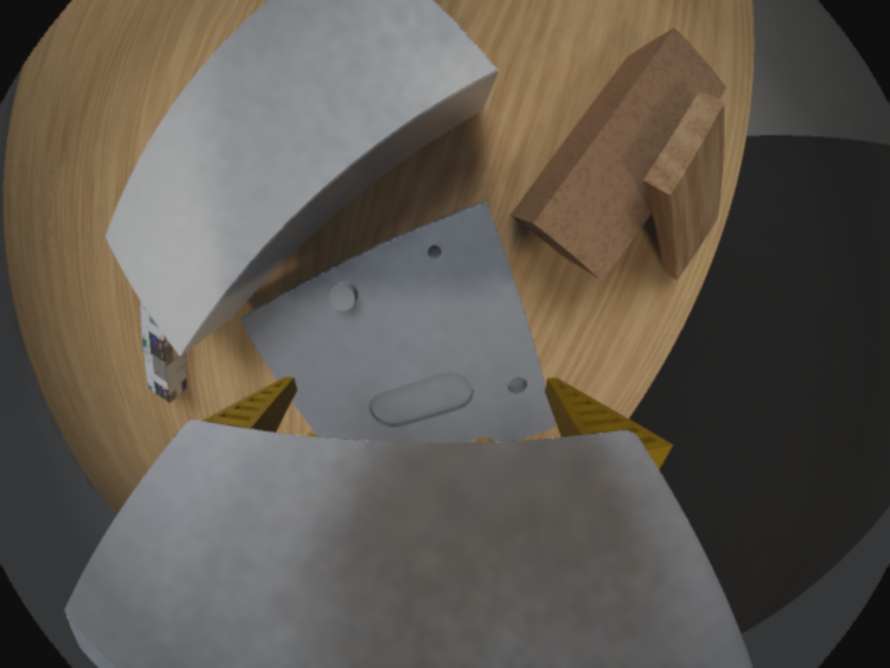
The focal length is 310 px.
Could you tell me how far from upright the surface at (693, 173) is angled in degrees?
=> 52 degrees
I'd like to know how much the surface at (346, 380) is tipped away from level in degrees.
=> 0 degrees
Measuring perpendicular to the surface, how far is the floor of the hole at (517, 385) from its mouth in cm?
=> 0.6 cm
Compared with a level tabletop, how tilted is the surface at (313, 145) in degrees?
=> 0 degrees
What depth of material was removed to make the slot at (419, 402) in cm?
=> 0.4 cm
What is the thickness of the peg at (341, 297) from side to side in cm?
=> 1.4 cm
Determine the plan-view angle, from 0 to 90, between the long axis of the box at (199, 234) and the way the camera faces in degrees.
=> 54 degrees
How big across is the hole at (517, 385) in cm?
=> 1.2 cm
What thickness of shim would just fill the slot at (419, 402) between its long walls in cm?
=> 2.9 cm
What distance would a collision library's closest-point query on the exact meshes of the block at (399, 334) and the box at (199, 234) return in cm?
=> 0.8 cm
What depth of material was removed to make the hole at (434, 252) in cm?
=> 0.5 cm
